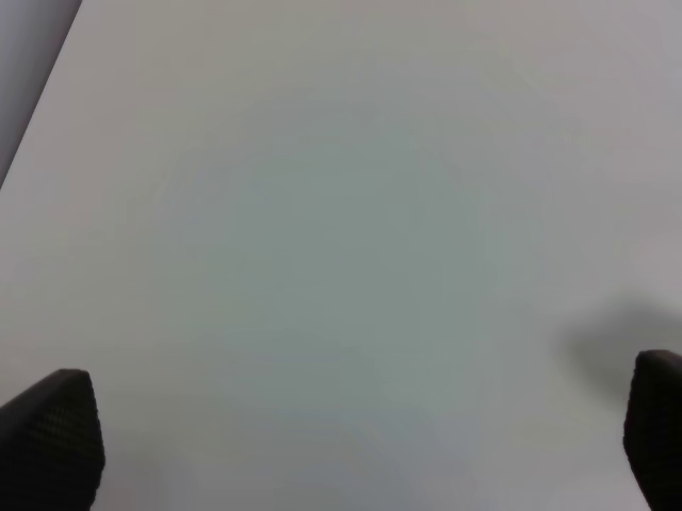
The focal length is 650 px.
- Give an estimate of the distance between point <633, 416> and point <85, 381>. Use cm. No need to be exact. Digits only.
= 10
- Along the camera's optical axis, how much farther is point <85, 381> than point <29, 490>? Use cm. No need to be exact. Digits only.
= 2
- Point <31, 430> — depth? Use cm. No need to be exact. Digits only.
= 10
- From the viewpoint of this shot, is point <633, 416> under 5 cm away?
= no
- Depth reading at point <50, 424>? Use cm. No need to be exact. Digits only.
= 10
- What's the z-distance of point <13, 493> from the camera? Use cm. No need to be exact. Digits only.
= 9
